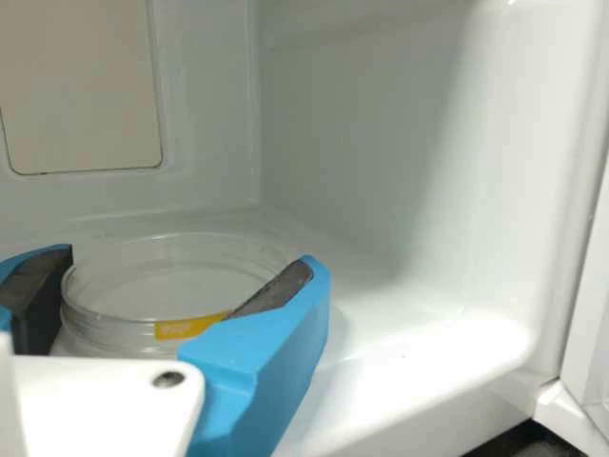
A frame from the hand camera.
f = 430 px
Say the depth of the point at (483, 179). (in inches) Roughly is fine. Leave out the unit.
7

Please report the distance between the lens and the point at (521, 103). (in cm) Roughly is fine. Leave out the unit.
15

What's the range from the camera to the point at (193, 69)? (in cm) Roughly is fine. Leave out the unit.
30

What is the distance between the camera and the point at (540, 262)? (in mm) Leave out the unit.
157

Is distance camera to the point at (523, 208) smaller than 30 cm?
yes

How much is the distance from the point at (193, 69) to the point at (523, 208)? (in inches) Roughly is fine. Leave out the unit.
9

